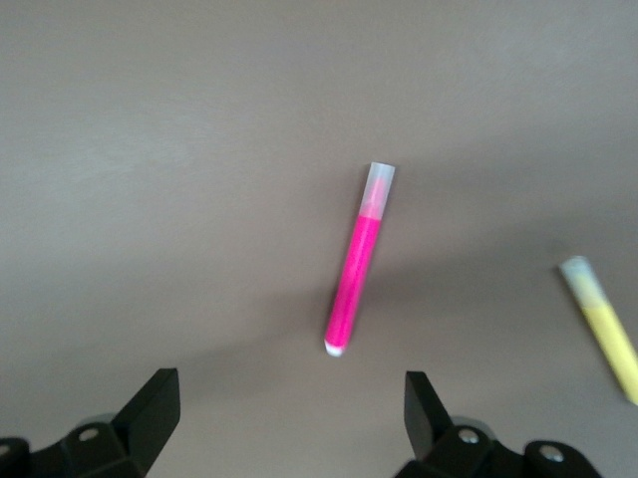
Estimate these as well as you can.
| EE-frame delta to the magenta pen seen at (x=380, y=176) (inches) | right: 2.0, then up: 3.6, then forward: 4.0 |
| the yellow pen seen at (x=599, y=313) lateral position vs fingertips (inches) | right: 8.1 |
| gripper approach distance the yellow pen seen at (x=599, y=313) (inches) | 4.0 |
